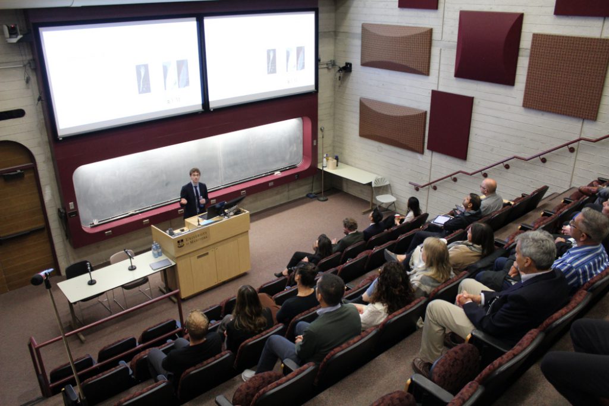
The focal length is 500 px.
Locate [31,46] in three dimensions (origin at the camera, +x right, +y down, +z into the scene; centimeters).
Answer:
(-375, -216, 685)

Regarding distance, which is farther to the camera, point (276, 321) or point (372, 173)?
point (372, 173)

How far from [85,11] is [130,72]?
3.52 feet

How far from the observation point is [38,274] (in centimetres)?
372

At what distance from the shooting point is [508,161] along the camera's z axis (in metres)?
8.23

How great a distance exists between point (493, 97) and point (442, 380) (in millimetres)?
6214

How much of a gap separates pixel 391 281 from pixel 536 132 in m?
5.02

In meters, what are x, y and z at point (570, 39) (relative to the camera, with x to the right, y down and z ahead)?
(3.75, -2.31, 7.02)

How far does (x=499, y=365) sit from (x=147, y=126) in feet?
22.0

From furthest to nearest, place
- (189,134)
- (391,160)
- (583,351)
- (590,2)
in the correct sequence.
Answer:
(391,160), (189,134), (590,2), (583,351)

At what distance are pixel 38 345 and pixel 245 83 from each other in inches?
232

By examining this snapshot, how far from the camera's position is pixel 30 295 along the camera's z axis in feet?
24.6

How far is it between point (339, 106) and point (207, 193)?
4068 millimetres

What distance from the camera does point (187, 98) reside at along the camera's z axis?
27.8 feet

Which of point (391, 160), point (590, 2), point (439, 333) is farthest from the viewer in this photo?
point (391, 160)

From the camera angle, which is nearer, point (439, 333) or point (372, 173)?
point (439, 333)

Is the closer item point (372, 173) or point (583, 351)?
point (583, 351)

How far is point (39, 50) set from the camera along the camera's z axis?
22.1 feet

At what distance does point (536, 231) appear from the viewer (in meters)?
3.34

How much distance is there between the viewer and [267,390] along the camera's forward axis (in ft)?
10.7

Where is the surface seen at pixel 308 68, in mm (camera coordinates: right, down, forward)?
(91, -2737, 10133)

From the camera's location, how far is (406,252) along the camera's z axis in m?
6.60

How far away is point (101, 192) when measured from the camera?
814 centimetres
